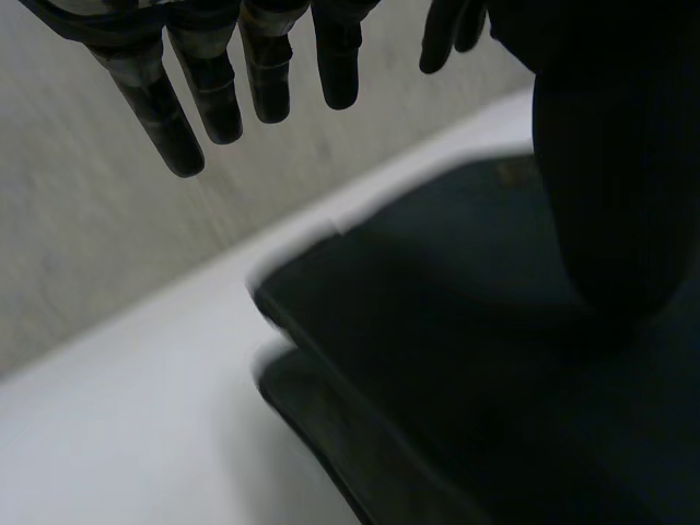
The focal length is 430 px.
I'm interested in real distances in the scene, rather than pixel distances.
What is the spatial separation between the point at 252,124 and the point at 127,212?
220 millimetres

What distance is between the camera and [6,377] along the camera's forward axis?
55.5 centimetres

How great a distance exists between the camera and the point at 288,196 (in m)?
0.69

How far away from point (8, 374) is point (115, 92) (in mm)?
395

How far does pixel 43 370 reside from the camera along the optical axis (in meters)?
0.54

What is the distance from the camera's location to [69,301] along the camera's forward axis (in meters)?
0.57

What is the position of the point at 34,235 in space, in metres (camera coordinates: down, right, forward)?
(-0.039, -0.405, 0.544)

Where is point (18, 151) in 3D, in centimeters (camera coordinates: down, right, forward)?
(-14.0, -40.7, 52.0)

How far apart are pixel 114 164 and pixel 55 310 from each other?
21.0 centimetres

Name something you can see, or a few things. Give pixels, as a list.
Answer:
- shorts [438, 373]

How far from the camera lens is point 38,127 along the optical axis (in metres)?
0.53

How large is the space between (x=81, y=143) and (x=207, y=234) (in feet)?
0.64

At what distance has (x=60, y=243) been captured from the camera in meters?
0.56

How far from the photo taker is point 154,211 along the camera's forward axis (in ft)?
1.98

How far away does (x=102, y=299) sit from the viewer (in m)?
0.59
